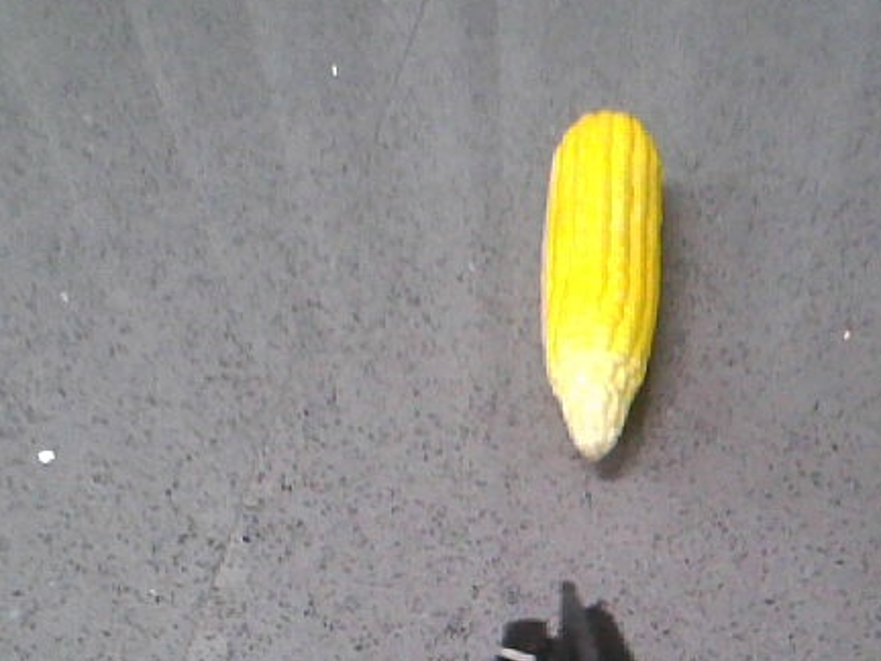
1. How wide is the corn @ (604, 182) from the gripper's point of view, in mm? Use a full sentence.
The corn @ (604, 182) measures 45 mm across.
